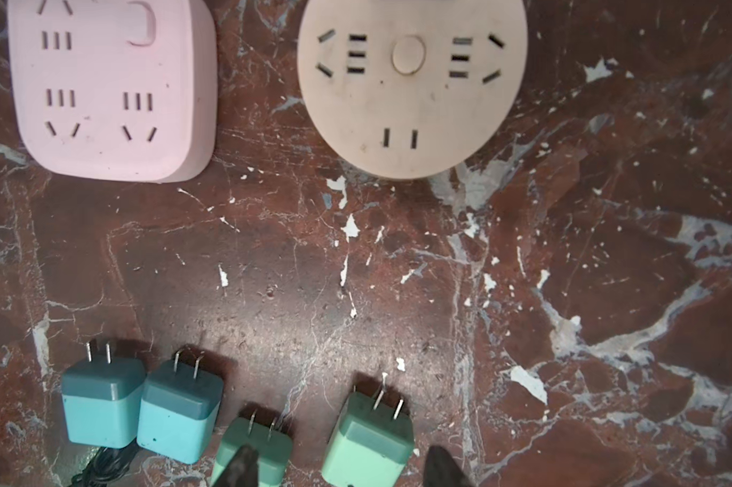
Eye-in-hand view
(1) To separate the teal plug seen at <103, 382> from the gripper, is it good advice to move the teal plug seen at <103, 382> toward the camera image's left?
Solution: Yes.
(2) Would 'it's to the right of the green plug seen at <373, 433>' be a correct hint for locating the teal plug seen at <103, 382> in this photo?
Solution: No.
